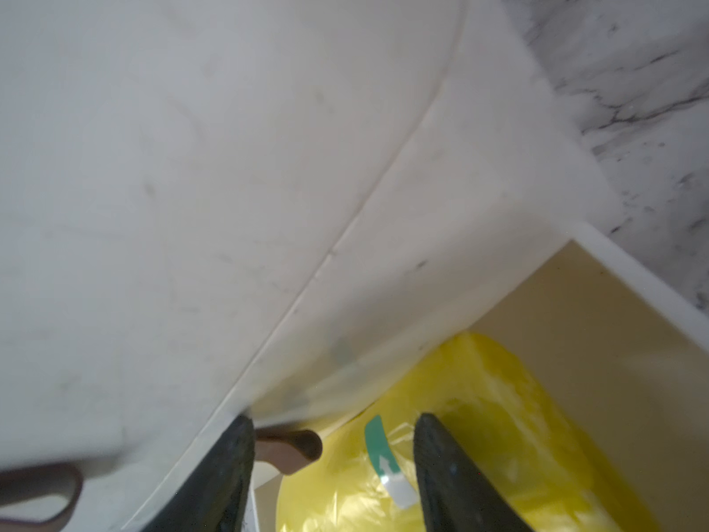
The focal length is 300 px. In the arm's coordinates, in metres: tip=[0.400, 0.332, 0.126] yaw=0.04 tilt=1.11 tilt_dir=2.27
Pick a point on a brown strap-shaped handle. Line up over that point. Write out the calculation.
Brown strap-shaped handle: at (2, 488)
Spot straight below the gripper: (392, 424)
Error right in the picture ≈ -0.026 m
Error up in the picture ≈ -0.006 m
Picture right, in the arm's axes = (cos(yaw), sin(yaw)) = (cos(0.04), sin(0.04)) = (0.999, 0.040)
Picture up, in the arm's axes = (-sin(yaw), cos(yaw)) = (-0.040, 0.999)
Move = error right × picture right + error up × picture up = -0.026 × (0.999, 0.040) + (-0.006) × (-0.040, 0.999) = (-0.026, -0.007) m
Target = tip + move = (0.400, 0.332) + (-0.026, -0.007) = (0.374, 0.325) m
Distance to move = √((-0.026)² + (-0.007)²) = 0.027 m
Lined up already (within 0.02 m)? 0.027 ≥ 0.02, so no
